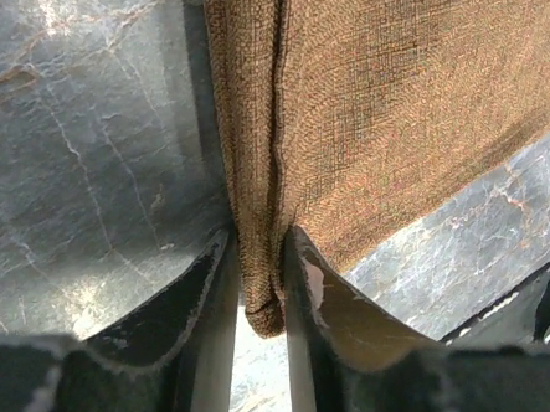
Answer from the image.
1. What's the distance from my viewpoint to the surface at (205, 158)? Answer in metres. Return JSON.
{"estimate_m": 0.132}
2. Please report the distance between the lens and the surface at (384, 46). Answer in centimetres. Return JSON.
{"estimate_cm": 14.9}
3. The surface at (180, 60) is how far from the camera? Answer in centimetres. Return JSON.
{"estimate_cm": 11.4}
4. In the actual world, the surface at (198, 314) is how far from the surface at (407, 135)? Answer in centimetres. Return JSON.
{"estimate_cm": 11.5}
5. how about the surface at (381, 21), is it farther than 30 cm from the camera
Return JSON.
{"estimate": false}
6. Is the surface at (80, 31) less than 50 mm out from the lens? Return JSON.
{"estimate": false}
